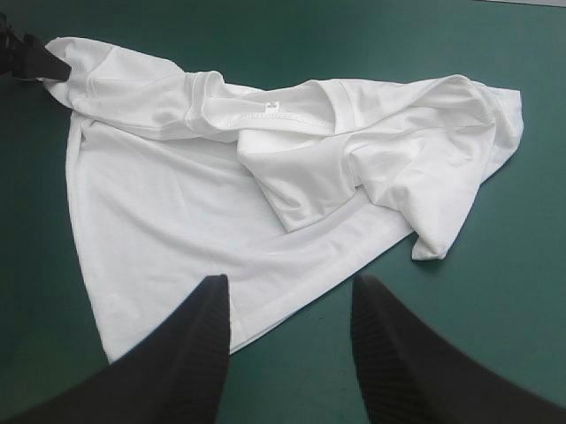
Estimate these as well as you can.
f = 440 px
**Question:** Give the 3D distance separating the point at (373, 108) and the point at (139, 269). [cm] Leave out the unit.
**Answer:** 29.9

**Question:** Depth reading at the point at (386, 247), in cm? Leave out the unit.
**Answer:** 41.7

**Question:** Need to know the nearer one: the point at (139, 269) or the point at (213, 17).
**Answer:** point at (139, 269)

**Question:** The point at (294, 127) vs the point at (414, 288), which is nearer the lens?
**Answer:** point at (414, 288)

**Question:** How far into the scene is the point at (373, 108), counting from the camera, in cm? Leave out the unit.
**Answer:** 47.9

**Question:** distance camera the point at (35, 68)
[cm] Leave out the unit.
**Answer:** 58.1

